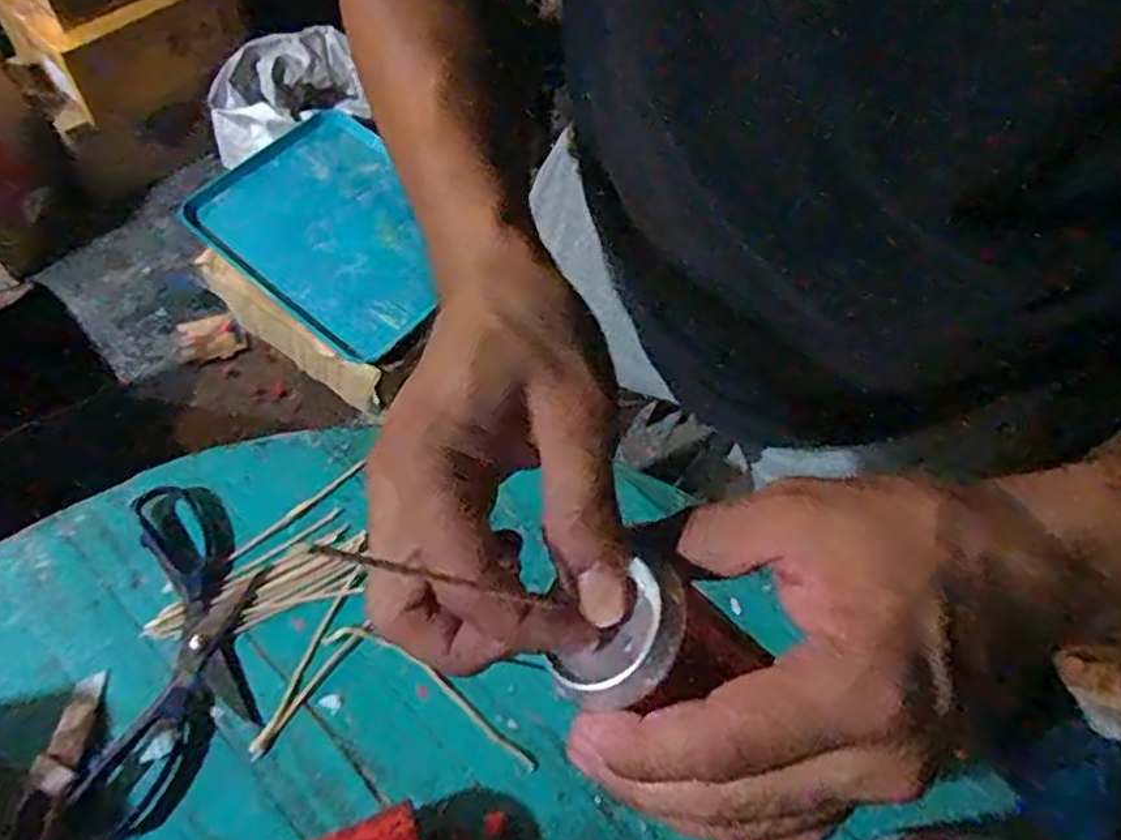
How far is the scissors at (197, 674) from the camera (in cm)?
49.5
